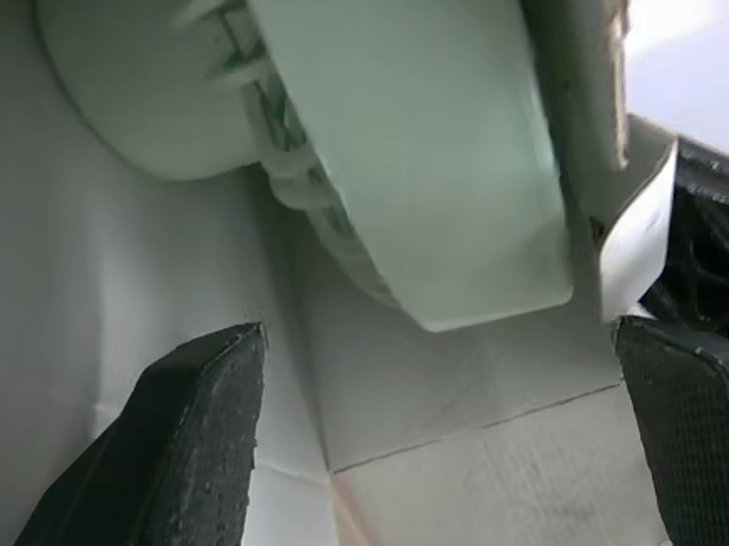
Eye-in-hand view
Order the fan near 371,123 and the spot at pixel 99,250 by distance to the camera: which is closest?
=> Looking at the fan near 371,123 and the spot at pixel 99,250, the camera sits closer to the fan near 371,123.
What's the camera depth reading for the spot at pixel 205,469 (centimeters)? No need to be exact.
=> The spot at pixel 205,469 has a depth from the camera of 7 centimetres.
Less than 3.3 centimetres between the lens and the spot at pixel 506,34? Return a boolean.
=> False
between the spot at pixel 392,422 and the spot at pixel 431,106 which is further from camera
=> From the camera's viewpoint, the farther of the spot at pixel 392,422 and the spot at pixel 431,106 is the spot at pixel 392,422.
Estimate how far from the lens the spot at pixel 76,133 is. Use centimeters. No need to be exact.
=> The camera is separated from the spot at pixel 76,133 by 11 centimetres.
